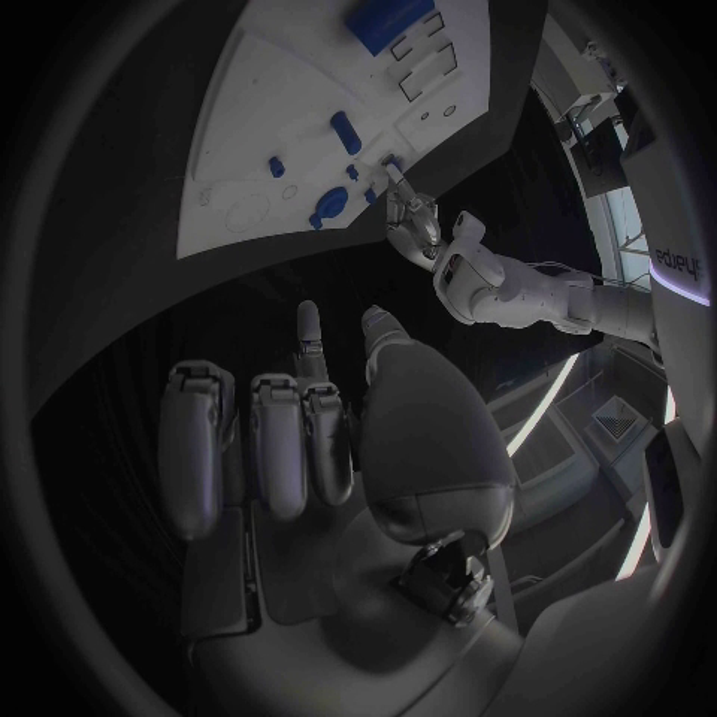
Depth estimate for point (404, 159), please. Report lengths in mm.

around 288 mm

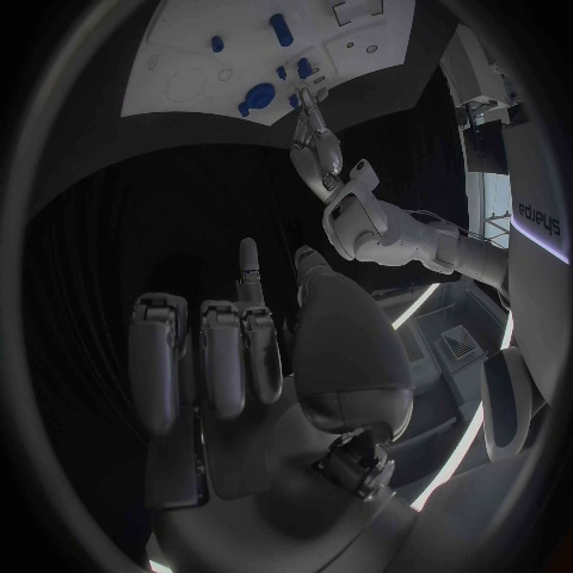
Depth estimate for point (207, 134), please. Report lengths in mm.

around 293 mm

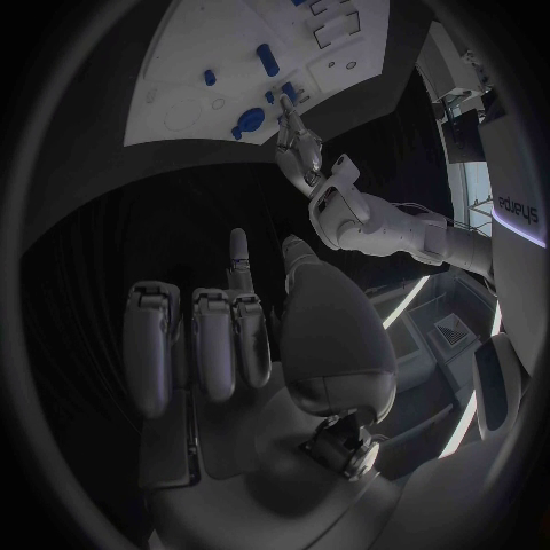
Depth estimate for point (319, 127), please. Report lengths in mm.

around 458 mm

